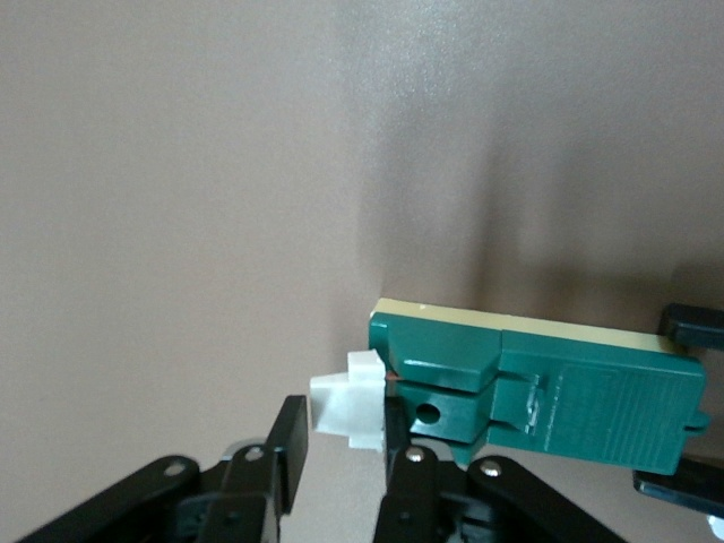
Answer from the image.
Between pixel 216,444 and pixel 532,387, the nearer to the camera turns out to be pixel 532,387.
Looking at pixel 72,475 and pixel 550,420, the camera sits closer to pixel 550,420.
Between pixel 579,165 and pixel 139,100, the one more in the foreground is pixel 579,165.
